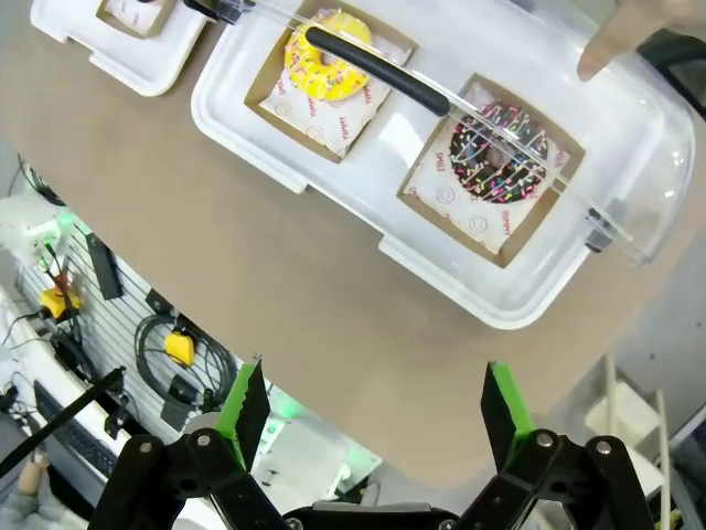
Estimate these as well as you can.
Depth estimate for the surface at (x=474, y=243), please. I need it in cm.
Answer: 39.0 centimeters, roughly.
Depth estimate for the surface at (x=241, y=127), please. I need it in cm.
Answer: 41.7 centimeters, roughly.
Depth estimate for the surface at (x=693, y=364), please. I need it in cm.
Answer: 126.9 centimeters, roughly.
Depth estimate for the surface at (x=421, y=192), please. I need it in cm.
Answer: 40.3 centimeters, roughly.
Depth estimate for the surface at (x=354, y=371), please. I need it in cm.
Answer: 49.1 centimeters, roughly.
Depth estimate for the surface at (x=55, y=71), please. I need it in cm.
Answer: 47.6 centimeters, roughly.
